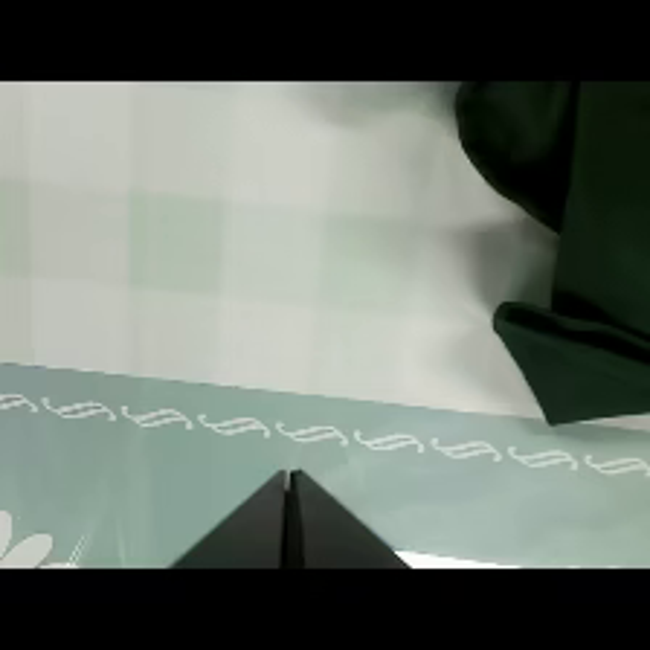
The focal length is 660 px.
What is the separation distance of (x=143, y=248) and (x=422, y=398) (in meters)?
0.144

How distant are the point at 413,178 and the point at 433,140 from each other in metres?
0.016

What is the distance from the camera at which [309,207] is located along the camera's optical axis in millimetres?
280

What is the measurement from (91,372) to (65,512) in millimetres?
78

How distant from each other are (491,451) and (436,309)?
78 millimetres

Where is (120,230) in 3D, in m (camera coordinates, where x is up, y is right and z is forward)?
(0.056, -0.069, 0.284)

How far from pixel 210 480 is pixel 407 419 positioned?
3.96 inches

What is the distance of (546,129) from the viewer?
0.262 m

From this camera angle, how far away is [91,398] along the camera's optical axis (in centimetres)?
31.3

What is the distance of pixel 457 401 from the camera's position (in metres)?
0.312

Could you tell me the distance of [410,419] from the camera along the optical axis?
1.035 ft

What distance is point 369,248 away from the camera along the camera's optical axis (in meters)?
0.286

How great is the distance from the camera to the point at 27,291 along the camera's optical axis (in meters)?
0.294

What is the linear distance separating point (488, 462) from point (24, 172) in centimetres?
24.7

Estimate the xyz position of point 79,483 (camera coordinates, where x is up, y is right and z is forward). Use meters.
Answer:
(-0.060, -0.100, 0.328)

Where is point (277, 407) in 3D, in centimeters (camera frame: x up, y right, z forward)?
(-2.2, -0.2, 31.4)

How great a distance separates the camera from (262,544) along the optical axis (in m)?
0.141

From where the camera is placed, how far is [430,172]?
10.79 inches
